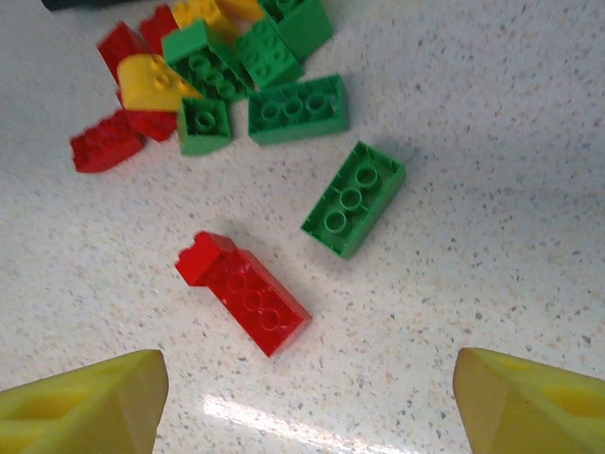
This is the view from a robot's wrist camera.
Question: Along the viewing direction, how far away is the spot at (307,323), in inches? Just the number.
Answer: 9.0

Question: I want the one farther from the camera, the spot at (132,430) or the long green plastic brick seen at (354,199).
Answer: long green plastic brick seen at (354,199)

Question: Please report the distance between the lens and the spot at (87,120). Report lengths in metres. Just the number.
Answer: 0.334

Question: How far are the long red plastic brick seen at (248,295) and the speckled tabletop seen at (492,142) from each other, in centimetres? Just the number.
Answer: 17.2

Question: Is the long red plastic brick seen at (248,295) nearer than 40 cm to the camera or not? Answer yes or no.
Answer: Yes.

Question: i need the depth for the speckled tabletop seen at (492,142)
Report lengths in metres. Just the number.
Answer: 0.215

